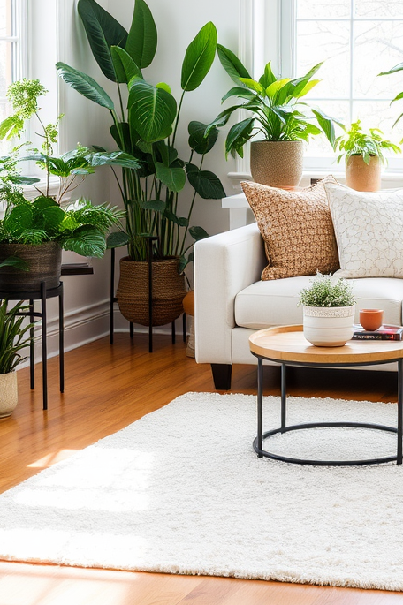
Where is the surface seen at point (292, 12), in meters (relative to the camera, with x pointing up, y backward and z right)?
(1.51, -6.47, 0.47)

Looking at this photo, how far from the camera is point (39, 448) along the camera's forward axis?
4462 mm

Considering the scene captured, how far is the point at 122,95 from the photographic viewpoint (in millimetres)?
6596

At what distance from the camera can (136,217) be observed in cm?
630

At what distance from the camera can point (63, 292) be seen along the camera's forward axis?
563cm

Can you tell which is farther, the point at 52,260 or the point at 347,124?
the point at 347,124

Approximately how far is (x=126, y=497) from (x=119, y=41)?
3.12 metres

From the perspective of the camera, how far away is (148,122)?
19.3 ft

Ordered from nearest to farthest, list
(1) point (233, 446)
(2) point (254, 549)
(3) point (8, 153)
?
(2) point (254, 549) → (1) point (233, 446) → (3) point (8, 153)

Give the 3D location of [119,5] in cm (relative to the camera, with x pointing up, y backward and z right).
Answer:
(156, -654, -43)

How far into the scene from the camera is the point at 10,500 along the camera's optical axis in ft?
12.6

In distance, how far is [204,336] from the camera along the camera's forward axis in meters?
5.26

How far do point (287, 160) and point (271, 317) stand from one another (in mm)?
1081

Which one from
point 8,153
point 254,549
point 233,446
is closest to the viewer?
point 254,549

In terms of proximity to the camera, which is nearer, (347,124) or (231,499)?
(231,499)

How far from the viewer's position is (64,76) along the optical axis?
600 cm

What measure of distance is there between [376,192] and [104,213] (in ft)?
4.23

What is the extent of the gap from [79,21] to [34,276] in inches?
72.9

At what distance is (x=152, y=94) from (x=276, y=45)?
3.11 ft

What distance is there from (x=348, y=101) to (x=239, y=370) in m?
1.60

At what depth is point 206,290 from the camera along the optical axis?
5208 millimetres

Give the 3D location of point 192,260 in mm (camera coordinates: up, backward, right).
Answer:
(219, -6480, -47)

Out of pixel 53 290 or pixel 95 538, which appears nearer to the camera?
pixel 95 538
